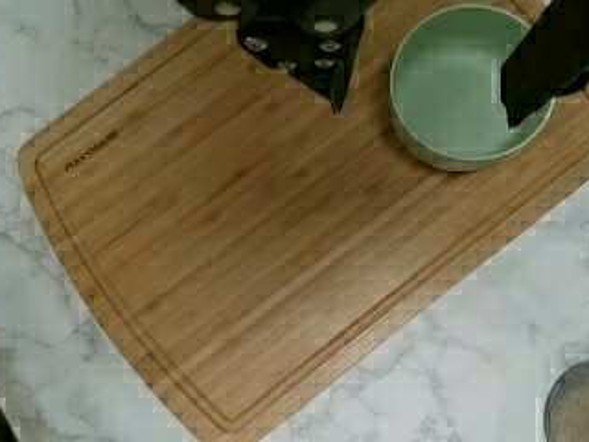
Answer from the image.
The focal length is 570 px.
depth of the cutting board @ column 286, row 249
Answer: 438 mm
please estimate depth for the spot at column 409, row 218
Answer: 435 mm
Is there a green bowl in this image? (Y/N)
Answer: Y
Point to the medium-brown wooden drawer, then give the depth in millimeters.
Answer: This photo doesn't show any medium-brown wooden drawer.
